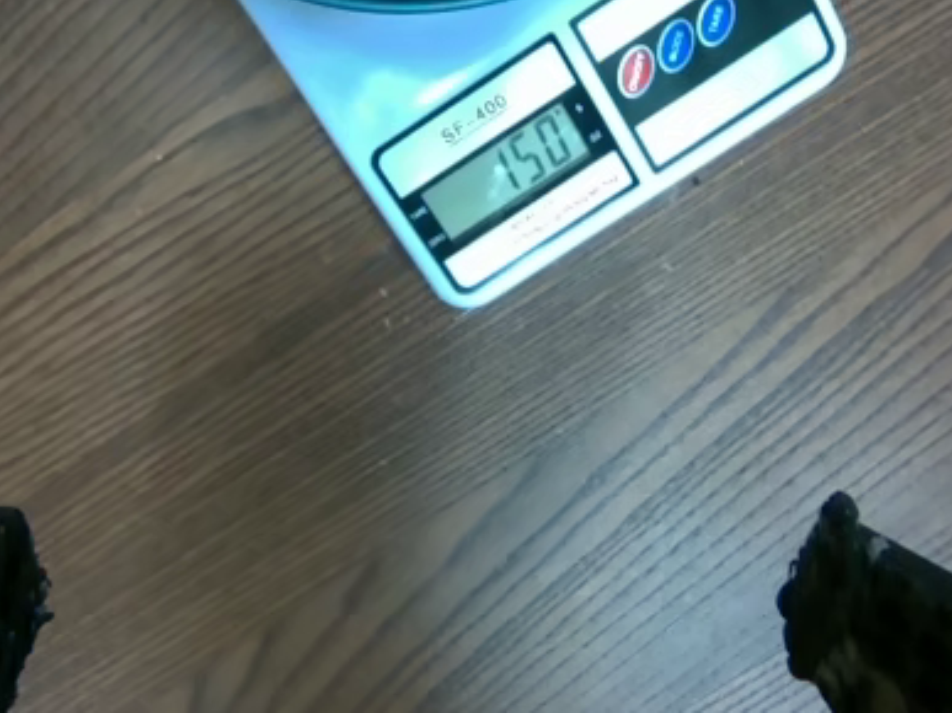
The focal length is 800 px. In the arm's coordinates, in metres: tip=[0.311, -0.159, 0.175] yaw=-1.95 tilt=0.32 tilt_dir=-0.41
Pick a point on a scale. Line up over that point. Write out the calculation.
Scale: pixel (522, 111)
Going straight down, the gripper lands at: (423, 295)
Offset right in the picture ≈ 0.031 m
Offset up in the picture ≈ 0.062 m
Picture right, in the arm's axes = (cos(yaw), sin(yaw)) = (cos(-1.95), sin(-1.95)) = (-0.370, -0.929)
Picture up, in the arm's axes = (-sin(yaw), cos(yaw)) = (0.929, -0.370)
Move = offset right × picture right + offset up × picture up = 0.031 × (-0.370, -0.929) + 0.062 × (0.929, -0.370) = (0.046, -0.052) m
Target = tip + move = (0.311, -0.159) + (0.046, -0.052) = (0.357, -0.211) m
Length of the move = √(0.046² + (-0.052)²) = 0.069 m
Lined up to begin with (within 0.02 m)? 0.069 ≥ 0.02, so no
